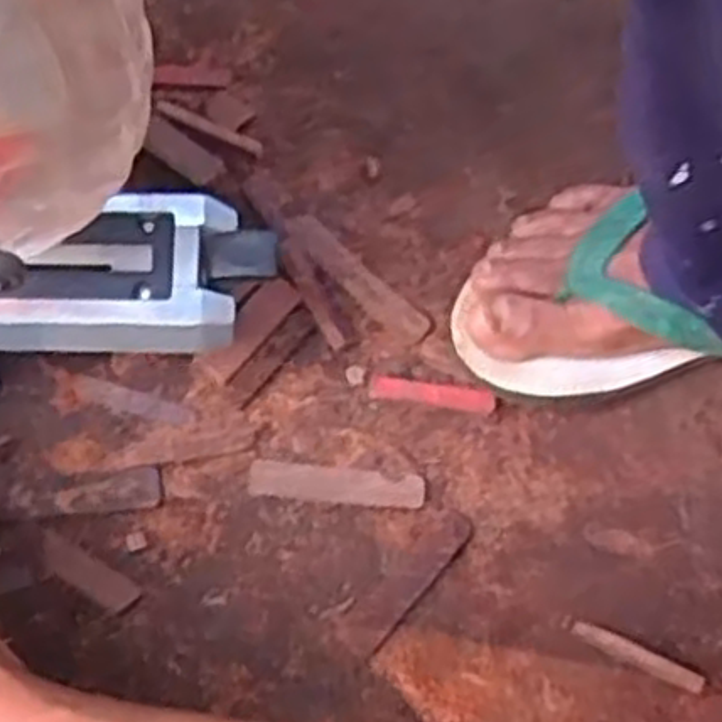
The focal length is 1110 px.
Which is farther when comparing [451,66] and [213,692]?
[451,66]

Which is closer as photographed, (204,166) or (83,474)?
(83,474)

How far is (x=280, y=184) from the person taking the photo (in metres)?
0.631

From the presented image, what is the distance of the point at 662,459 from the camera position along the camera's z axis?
591 millimetres

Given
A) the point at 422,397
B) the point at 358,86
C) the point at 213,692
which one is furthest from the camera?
the point at 358,86

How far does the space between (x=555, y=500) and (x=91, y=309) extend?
0.838 ft

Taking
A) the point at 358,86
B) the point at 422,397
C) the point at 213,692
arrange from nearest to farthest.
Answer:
the point at 213,692 < the point at 422,397 < the point at 358,86

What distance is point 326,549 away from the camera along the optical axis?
1.834 feet

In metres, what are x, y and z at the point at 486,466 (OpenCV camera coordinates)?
(0.064, 0.056, 0.586)

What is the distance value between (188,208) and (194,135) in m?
0.104

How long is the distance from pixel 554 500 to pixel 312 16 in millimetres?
306

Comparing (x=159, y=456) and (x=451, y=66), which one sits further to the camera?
(x=451, y=66)

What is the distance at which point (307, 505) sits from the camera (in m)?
0.568

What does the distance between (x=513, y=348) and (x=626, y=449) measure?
82 mm

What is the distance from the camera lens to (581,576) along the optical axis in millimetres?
569

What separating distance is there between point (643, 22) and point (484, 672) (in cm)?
31.6

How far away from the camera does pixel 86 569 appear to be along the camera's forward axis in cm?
53.5

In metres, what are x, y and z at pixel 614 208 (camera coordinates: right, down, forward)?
(0.125, -0.074, 0.591)

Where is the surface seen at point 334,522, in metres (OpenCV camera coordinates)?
(-0.014, 0.083, 0.565)

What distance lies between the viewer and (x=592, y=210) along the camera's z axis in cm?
60.5

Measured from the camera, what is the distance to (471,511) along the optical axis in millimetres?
575

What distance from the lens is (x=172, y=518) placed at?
55.6 centimetres

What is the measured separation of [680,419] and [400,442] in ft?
0.474
